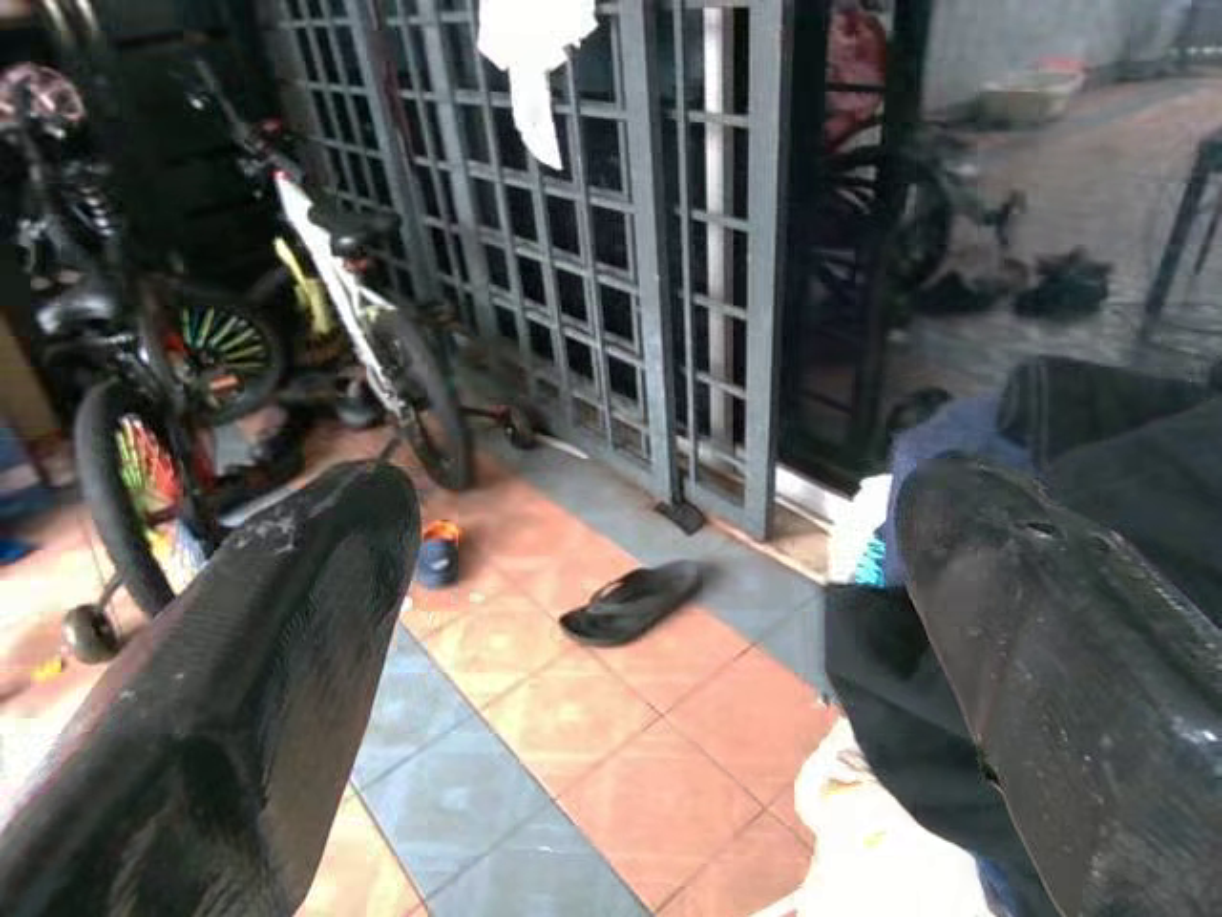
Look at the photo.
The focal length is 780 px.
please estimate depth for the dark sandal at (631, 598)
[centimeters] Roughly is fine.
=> Its depth is about 121 centimeters.
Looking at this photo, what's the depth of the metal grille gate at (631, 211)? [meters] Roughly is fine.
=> About 1.20 meters.
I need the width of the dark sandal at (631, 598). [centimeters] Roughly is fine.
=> Looks like 9 centimeters.
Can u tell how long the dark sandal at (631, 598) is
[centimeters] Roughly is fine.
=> It's 23 centimeters long.
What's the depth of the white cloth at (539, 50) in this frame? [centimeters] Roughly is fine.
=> Depth: 116 centimeters.
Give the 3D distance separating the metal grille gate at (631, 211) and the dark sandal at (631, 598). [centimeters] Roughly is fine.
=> My estimate is 60 centimeters.
